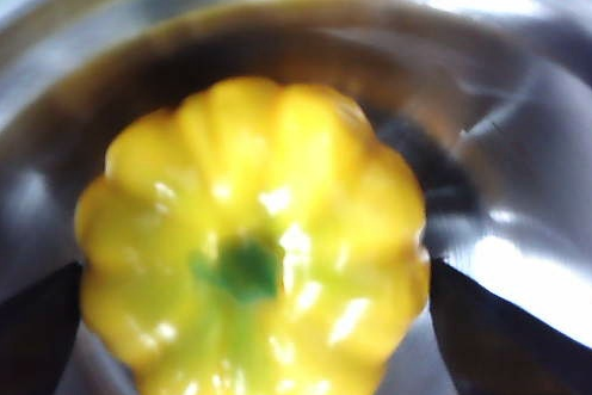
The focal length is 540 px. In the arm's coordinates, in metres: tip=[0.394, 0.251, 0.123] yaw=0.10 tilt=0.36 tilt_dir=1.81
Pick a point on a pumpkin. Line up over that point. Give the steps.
Pumpkin: at (253, 247)
Spot straight below the gripper: (259, 279)
Gap right in the picture ≈ -0.001 m
Gap up in the picture ≈ 0.012 m
Picture right, in the arm's axes = (cos(yaw), sin(yaw)) = (cos(0.10), sin(0.10)) = (0.995, 0.100)
Picture up, in the arm's axes = (-sin(yaw), cos(yaw)) = (-0.100, 0.995)
Move = gap right × picture right + gap up × picture up = -0.001 × (0.995, 0.100) + 0.012 × (-0.100, 0.995) = (-0.002, 0.012) m
Goal = tip + move = (0.394, 0.251) + (-0.002, 0.012) = (0.392, 0.263) m
Length of the move = √((-0.002)² + 0.012²) = 0.012 m
Lined up before the move (within 0.02 m)? 0.012 < 0.02, so yes
